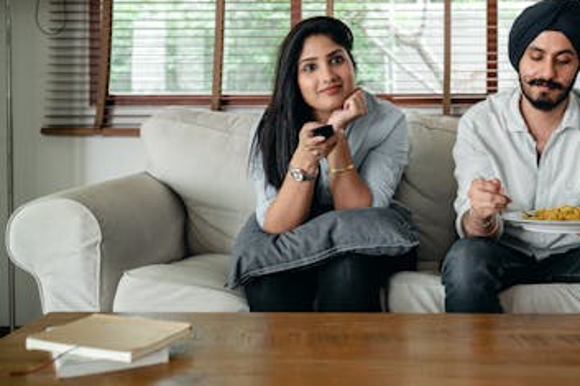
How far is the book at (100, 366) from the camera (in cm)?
129.2
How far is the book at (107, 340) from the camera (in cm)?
135.8
